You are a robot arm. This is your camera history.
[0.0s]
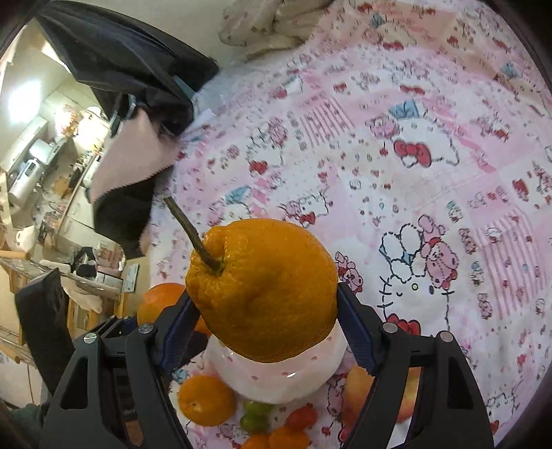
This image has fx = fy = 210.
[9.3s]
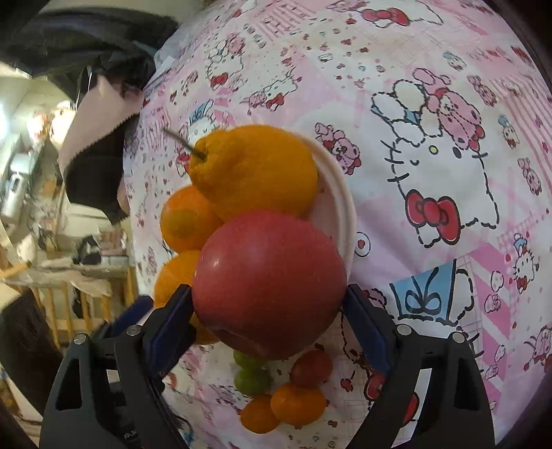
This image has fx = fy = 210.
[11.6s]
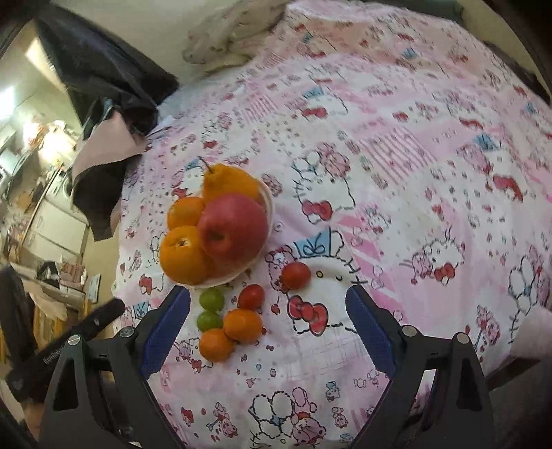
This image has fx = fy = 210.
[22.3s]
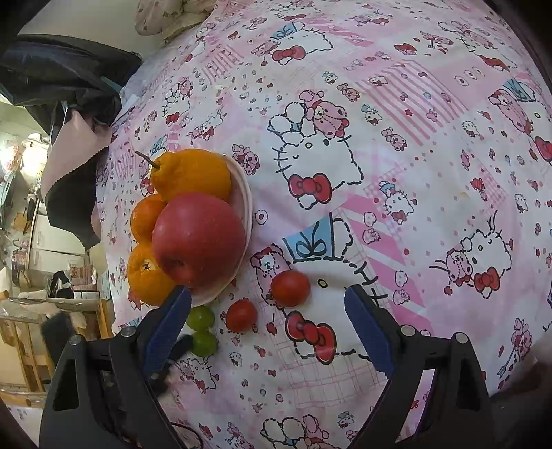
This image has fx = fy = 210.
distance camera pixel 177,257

15.5 centimetres

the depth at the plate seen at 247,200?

21.5 centimetres

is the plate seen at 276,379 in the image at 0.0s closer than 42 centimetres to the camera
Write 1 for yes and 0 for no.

1

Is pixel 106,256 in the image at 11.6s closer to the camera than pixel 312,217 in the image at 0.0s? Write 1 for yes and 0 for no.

0

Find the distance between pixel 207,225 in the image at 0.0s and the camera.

40.2 centimetres

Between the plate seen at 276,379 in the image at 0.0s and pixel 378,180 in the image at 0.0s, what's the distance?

27.9 centimetres

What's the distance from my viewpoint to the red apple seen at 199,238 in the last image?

15.2 centimetres

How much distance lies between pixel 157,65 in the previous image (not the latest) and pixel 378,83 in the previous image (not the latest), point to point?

143.7 centimetres

